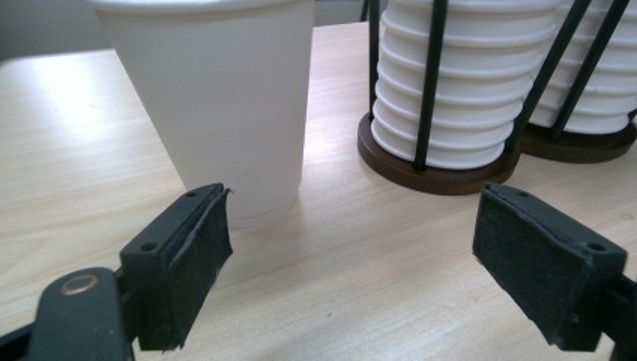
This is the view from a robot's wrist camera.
Q1. How far away does the surface at (483, 154) sit from the point where this was shot?
A1. The surface at (483, 154) sits about 191 millimetres away.

Q2. is the surface at (50, 232) nearer to camera compared to the surface at (214, 310)
Answer yes or no.
A2. No.

Q3. How far does the surface at (307, 51) lie from the point of view of this shot?
A3. It's 133 millimetres away.

Q4. Can you tell how far the surface at (96, 196) is from the camera?
A4. Around 194 millimetres.

Q5. Give me the depth of the surface at (496, 178).
A5. Roughly 194 millimetres from the viewpoint.

Q6. What distance is the surface at (343, 269) from the camera at?
A6. Close to 153 millimetres.

